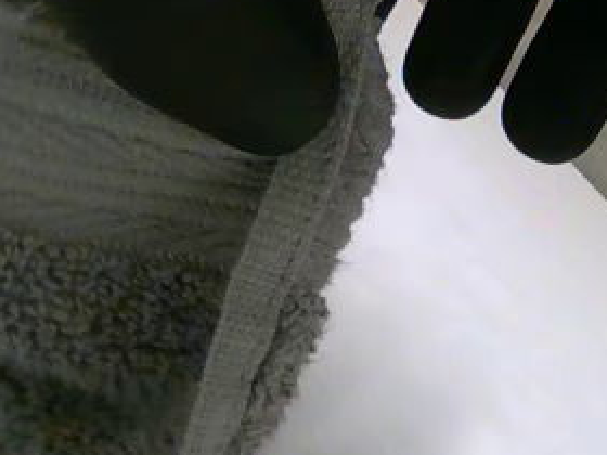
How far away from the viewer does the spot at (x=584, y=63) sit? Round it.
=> ~13 centimetres
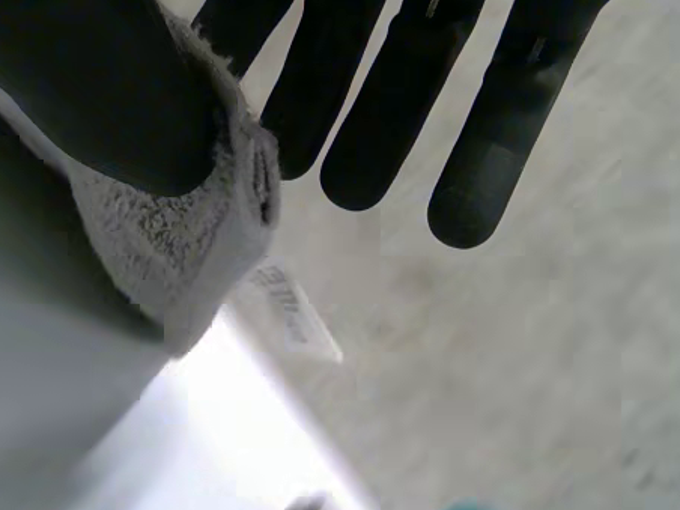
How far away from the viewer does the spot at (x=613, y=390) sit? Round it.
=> ~52 centimetres
